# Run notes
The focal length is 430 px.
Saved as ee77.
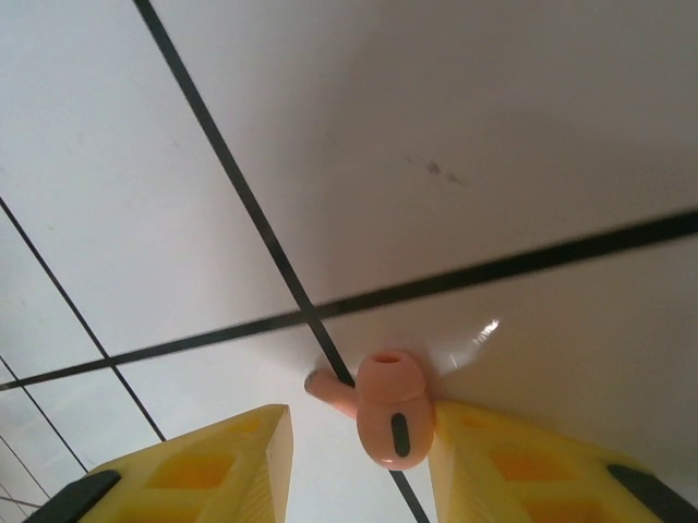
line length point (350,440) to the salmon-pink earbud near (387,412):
3 centimetres
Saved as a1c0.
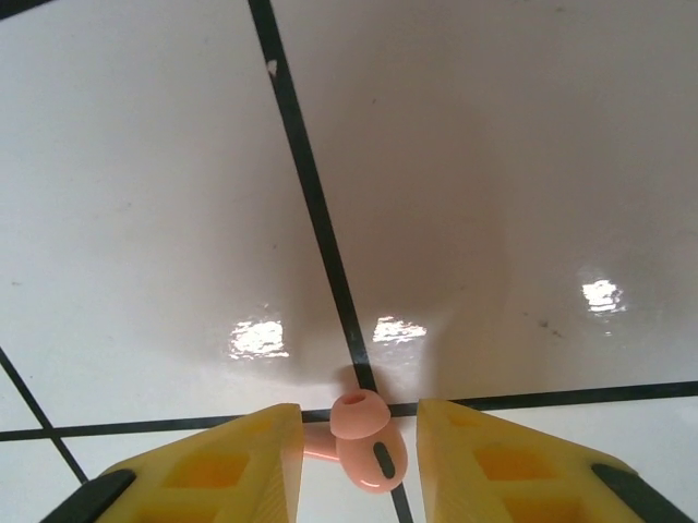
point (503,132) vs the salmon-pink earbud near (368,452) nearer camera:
point (503,132)
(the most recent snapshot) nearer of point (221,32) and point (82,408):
point (221,32)
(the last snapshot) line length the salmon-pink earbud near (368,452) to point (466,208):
6 centimetres
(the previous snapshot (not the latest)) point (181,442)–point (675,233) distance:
8 centimetres
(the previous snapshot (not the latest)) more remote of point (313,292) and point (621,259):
point (313,292)
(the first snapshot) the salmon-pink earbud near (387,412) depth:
8 centimetres
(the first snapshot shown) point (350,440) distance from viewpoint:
11 centimetres
